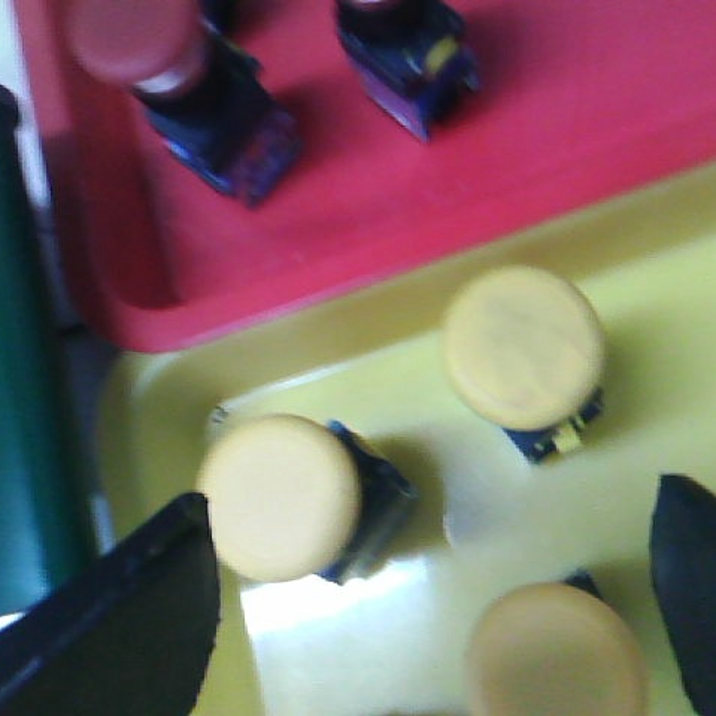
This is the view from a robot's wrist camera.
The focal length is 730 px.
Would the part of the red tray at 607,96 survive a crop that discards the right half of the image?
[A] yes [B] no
B
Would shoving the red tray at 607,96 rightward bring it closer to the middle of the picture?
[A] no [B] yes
A
